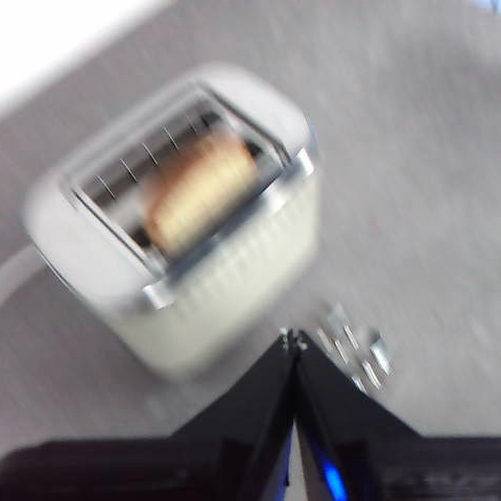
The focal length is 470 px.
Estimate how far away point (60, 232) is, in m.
0.392
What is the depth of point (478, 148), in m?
0.663
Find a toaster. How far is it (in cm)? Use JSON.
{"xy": [234, 271], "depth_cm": 42.9}
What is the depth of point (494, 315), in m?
0.542
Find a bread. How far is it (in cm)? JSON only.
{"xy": [197, 188], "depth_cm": 36.4}
